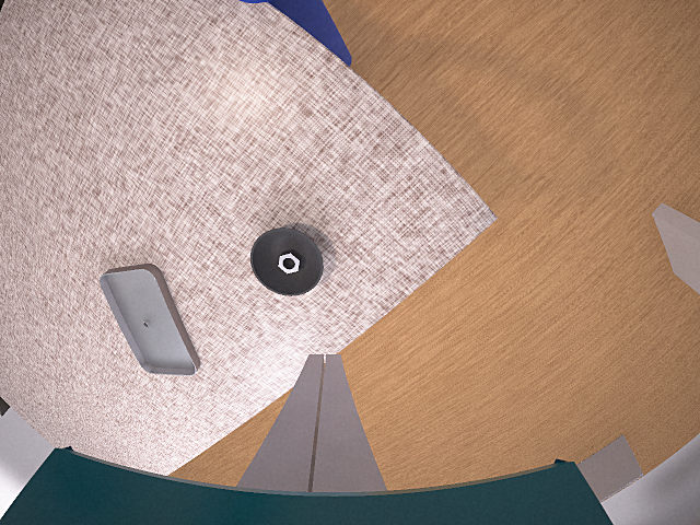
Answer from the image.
Of the tray at pixel (x=148, y=304) and the nut at pixel (x=292, y=256), the camera is closer to the nut.
In camera coordinates, the bowl at pixel (x=270, y=258) has a depth of 44.3 centimeters.
The camera is separated from the spot at (x=441, y=478) by 215.7 centimeters.
From where the picture was taken, the spot at (x=650, y=63) is about 92.3 centimeters away.
In camera coordinates, the spot at (x=580, y=270) has a depth of 137.5 centimeters.
Looking at the spot at (x=326, y=88) and the spot at (x=415, y=383), the one further back is the spot at (x=415, y=383).
The depth of the spot at (x=597, y=189) is 120.7 centimeters.
